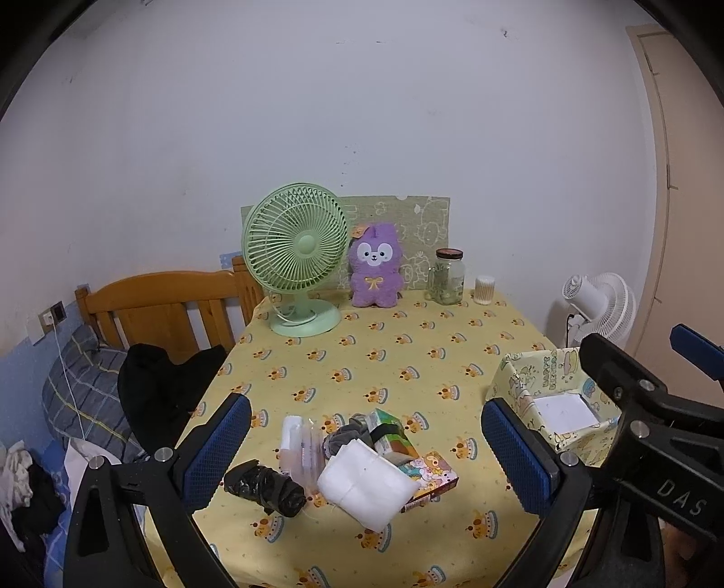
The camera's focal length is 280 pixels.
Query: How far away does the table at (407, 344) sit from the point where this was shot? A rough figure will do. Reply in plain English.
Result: Roughly 561 millimeters.
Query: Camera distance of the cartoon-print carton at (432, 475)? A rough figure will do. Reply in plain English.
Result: It's roughly 267 millimeters from the lens.
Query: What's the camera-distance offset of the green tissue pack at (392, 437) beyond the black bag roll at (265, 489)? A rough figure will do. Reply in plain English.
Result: Roughly 60 millimeters farther from the camera.
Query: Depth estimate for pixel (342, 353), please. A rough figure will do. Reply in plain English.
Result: The camera is 543 millimeters from pixel (342, 353).
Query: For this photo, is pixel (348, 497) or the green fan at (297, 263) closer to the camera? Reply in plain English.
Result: Pixel (348, 497) is nearer.
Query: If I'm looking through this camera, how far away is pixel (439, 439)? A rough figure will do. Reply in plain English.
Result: 340 millimeters or so.
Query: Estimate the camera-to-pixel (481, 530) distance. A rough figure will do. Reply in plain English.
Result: About 212 millimeters.
